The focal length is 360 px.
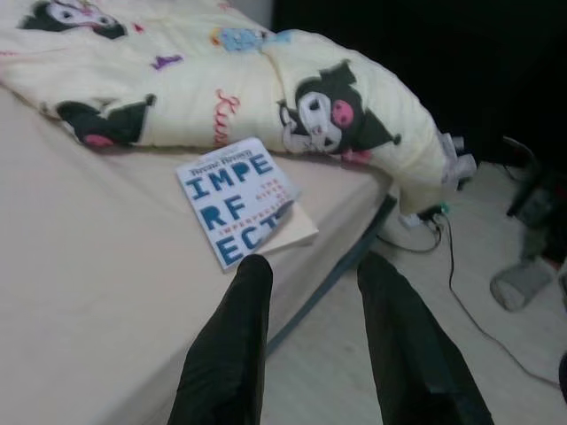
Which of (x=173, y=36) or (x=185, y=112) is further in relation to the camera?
(x=173, y=36)

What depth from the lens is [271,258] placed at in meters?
0.494

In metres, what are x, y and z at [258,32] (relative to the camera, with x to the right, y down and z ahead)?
(-0.072, -0.430, 0.870)

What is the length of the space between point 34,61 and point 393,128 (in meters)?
0.638

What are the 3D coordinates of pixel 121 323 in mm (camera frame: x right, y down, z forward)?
(-189, 128, 413)

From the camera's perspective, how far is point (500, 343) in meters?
0.951

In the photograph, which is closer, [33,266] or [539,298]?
[33,266]

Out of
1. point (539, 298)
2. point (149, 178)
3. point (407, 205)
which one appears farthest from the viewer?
point (539, 298)

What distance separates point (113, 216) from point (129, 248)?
2.40 inches

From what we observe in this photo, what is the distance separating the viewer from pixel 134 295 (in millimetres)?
434

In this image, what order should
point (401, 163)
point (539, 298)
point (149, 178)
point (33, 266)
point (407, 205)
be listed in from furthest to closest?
1. point (539, 298)
2. point (407, 205)
3. point (401, 163)
4. point (149, 178)
5. point (33, 266)

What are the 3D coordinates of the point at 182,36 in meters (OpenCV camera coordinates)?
(-0.235, -0.388, 0.804)

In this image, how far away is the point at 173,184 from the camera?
1.808 feet

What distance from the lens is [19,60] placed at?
64.0 centimetres

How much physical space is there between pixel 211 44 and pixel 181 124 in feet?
1.086

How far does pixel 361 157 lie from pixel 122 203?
1.251 feet

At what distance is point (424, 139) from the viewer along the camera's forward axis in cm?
61.8

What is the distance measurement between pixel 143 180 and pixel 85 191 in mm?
80

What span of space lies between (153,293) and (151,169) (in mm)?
214

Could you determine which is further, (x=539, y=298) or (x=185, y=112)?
(x=539, y=298)

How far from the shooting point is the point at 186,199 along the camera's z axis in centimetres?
53.5

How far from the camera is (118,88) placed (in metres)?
0.594

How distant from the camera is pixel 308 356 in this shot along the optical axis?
2.843 feet
